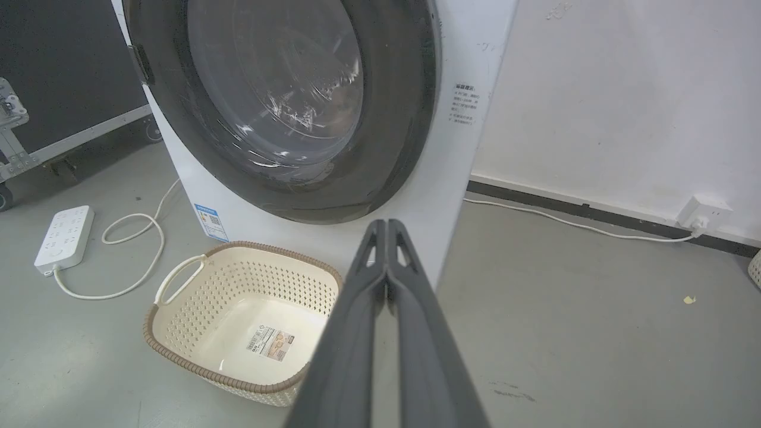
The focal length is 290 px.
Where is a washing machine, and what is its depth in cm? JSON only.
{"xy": [318, 96], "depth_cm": 46.0}
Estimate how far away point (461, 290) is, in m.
0.720
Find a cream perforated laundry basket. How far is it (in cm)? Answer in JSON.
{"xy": [236, 326], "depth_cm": 61.4}
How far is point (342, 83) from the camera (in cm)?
43.0
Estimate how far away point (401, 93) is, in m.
0.327
